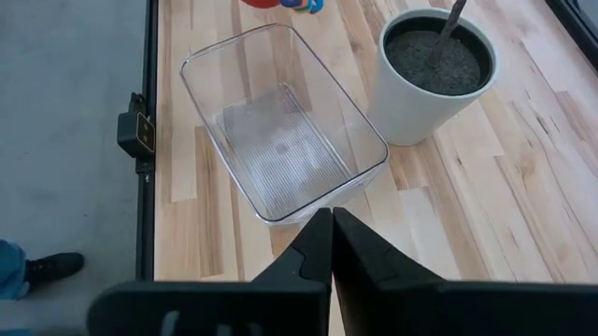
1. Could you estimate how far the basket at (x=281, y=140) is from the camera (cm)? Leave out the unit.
43.5
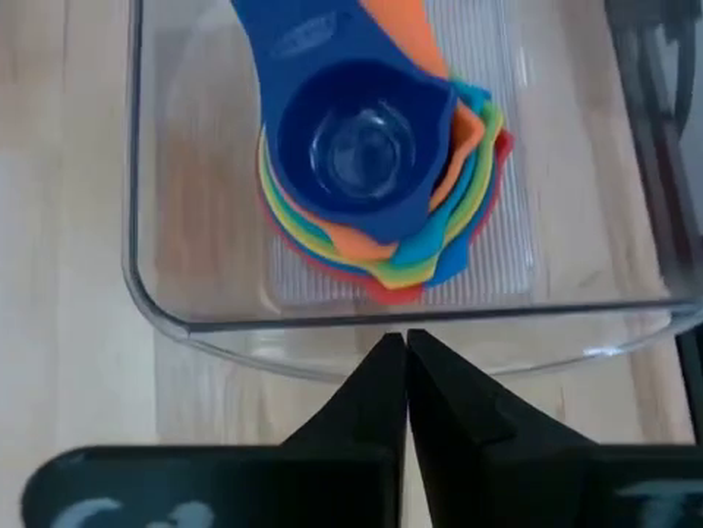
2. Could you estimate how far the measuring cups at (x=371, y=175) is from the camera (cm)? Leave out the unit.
15.0
